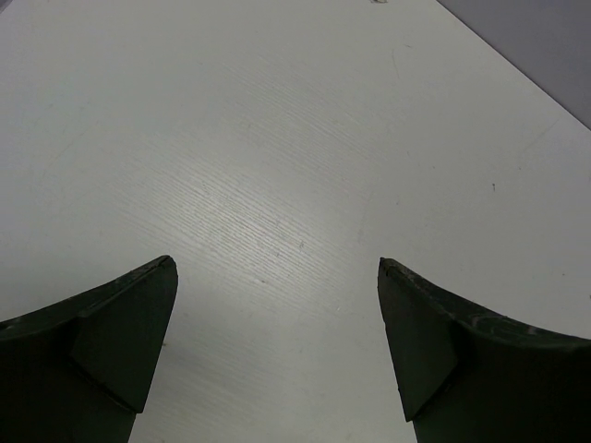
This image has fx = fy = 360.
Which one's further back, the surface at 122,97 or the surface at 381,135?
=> The surface at 381,135.
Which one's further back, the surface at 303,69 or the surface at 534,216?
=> The surface at 534,216.
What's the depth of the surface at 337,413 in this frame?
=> About 34.6 cm.
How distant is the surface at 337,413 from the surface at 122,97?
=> About 35.5 cm.
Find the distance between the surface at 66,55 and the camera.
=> About 30.9 cm.
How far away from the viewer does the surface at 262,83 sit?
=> About 36.1 cm.
